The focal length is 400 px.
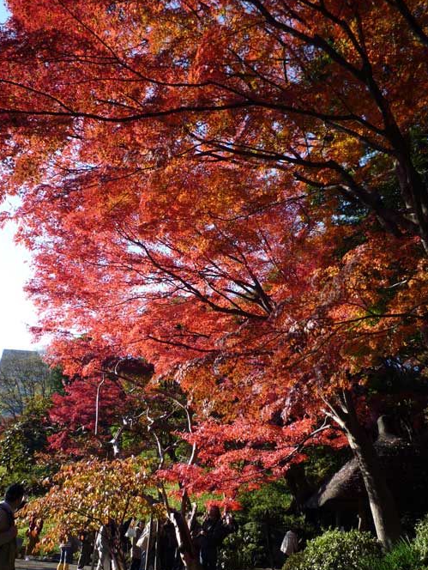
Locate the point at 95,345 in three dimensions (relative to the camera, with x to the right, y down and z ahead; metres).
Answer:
(-3.05, 1.56, 10.34)

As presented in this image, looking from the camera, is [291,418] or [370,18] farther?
[291,418]

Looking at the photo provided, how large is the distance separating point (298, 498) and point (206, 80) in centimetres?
1276

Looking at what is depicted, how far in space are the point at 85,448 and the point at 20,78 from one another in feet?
41.3

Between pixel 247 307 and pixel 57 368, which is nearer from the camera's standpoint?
pixel 247 307

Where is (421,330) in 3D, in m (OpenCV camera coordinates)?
(3.45, 0.75, 6.73)

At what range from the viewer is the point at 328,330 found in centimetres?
557

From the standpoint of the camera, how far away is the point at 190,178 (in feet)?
19.3

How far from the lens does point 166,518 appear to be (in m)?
8.43

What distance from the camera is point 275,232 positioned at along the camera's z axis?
320 inches

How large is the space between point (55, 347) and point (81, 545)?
242 inches

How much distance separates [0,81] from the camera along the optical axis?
152 inches

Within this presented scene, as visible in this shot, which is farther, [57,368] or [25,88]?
[57,368]

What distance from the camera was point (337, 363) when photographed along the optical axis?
18.6ft

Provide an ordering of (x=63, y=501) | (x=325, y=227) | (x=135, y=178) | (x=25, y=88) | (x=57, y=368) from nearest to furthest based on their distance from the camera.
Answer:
(x=25, y=88) → (x=135, y=178) → (x=63, y=501) → (x=325, y=227) → (x=57, y=368)

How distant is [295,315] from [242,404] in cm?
177

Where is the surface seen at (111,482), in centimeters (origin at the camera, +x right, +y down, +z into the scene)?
(-168, 324, 657)

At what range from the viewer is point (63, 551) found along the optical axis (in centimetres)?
928

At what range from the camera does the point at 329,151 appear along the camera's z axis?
6.56m

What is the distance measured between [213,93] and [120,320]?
5437 mm

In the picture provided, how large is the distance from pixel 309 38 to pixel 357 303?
3664mm

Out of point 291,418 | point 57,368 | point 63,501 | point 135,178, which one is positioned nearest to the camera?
point 135,178

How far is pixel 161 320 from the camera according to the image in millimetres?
8669
